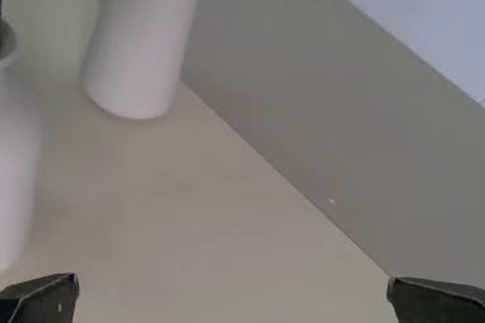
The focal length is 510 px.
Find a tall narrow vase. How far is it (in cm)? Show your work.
Pixel: (144, 21)
Opposite edges: (102, 7), (190, 29)
Span in pixels = √((190 - 102)² + (29 - 7)²) = 91 px
Actual span ≈ 7.2 cm
Distance = focal length × actual span / span in pixels = 510 × 7.2 / 91 = 40.4 cm
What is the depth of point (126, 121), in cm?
45.3
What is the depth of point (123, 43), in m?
0.383
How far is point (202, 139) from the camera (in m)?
0.480
